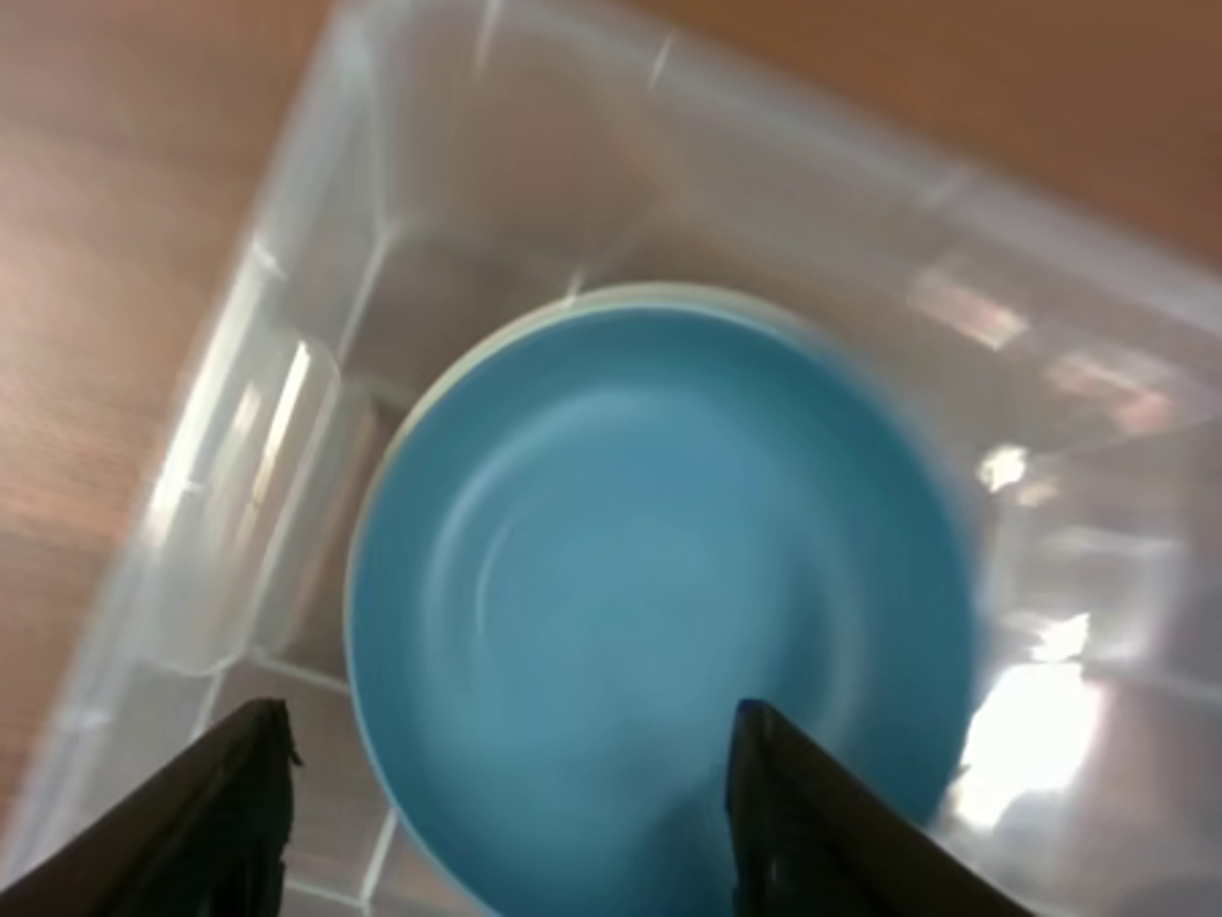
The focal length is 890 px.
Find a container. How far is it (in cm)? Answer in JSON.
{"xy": [542, 153], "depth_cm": 26.2}
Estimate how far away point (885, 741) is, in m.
0.302
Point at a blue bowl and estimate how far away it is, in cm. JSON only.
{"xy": [662, 545], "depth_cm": 32.6}
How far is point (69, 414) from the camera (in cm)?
31.6
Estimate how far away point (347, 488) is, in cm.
33.0
